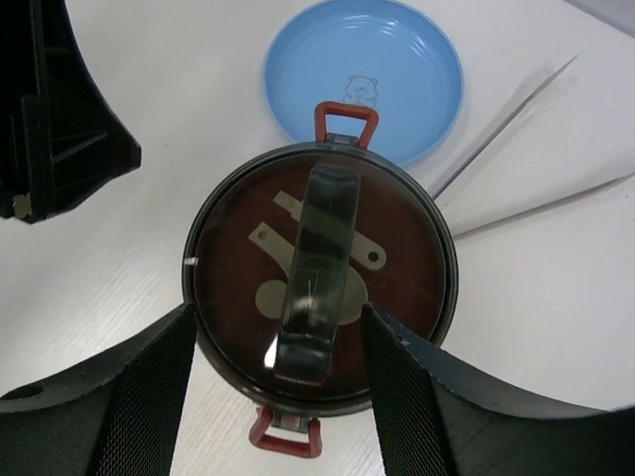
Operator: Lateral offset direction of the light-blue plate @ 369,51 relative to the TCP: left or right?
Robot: right
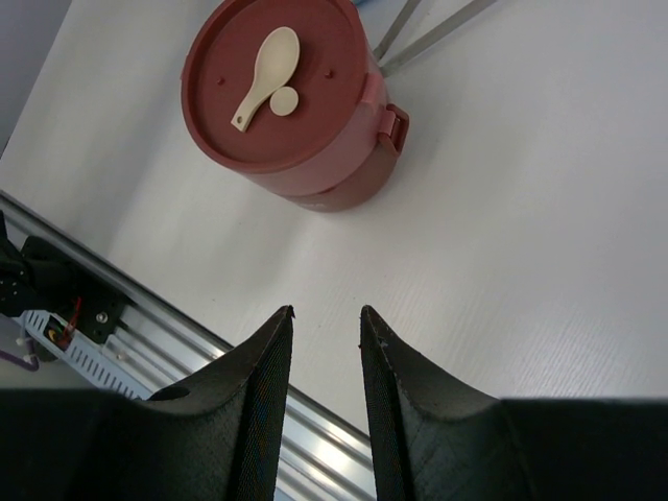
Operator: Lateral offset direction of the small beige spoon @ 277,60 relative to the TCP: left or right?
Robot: left
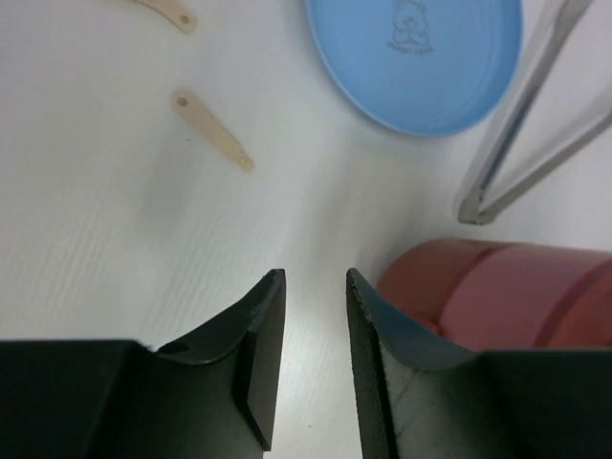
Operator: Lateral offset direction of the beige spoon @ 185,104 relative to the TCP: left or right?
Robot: left
